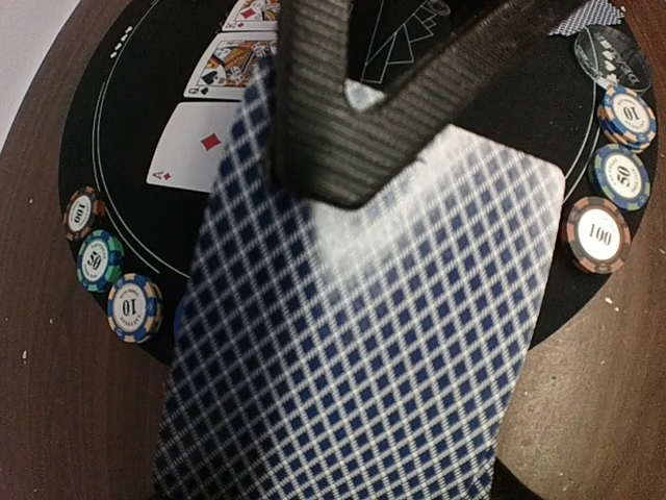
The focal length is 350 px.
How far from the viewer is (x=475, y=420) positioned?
0.188 feet

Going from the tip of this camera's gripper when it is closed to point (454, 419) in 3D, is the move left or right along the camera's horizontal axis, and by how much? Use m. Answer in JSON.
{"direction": "right", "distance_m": 0.019}

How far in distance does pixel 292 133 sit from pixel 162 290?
0.171 m

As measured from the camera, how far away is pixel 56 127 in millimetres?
244

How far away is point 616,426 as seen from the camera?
132 mm

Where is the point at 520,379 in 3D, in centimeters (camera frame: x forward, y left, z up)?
(14.7, -8.6, -5.7)

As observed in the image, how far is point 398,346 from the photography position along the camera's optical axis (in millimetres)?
56

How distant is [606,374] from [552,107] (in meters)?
0.150

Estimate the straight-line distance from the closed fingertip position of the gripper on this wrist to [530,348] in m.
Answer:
0.104

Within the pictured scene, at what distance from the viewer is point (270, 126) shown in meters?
0.052

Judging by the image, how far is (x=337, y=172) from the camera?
0.165 feet

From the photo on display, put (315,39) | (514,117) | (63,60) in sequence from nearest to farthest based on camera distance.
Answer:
1. (315,39)
2. (514,117)
3. (63,60)

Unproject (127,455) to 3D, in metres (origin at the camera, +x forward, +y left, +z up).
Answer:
(0.174, 0.139, -0.126)

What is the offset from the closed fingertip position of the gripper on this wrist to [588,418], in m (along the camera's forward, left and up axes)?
(0.043, -0.125, -0.027)

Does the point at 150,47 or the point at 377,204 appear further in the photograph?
the point at 150,47

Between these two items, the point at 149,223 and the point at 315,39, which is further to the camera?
the point at 149,223

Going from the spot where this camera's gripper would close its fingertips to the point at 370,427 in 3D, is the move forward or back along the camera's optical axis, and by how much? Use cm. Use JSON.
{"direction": "back", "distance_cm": 3.7}

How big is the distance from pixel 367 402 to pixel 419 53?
20.2 cm

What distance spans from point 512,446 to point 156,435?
199mm

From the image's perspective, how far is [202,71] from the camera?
211 mm

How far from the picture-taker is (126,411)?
0.179 metres

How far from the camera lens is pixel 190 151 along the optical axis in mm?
198

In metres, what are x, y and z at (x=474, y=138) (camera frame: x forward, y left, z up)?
(0.055, -0.023, 0.021)

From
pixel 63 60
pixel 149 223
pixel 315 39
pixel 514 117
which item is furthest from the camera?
pixel 63 60

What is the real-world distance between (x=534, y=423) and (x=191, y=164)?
23.9 cm

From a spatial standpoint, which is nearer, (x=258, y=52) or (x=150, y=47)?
(x=258, y=52)

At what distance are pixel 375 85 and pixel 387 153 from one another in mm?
159
